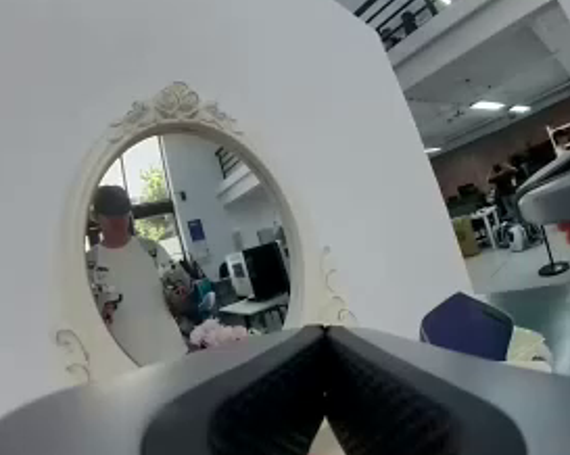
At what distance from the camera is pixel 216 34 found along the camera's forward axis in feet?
2.472

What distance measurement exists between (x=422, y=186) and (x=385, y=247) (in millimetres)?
402

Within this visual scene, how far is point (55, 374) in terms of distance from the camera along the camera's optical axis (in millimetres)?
479

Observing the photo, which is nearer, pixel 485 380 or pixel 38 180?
pixel 485 380

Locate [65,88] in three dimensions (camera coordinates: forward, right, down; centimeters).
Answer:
(54.5, -45.4, -26.5)

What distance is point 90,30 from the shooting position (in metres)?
0.578

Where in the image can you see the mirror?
(170, 236)

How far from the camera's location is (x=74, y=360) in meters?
0.487

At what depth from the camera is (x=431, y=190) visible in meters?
1.230

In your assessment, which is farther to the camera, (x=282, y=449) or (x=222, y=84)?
(x=222, y=84)

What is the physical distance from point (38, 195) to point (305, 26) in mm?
966

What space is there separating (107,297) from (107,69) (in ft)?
1.525

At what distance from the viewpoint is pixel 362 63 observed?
3.737 ft

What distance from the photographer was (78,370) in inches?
19.23

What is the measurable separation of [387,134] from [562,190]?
3.410 ft

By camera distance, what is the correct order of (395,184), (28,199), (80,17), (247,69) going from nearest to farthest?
(28,199), (80,17), (247,69), (395,184)

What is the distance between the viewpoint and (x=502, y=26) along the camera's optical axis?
7.114 ft

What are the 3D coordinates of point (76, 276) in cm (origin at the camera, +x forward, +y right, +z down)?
(51.1, -36.2, 9.2)
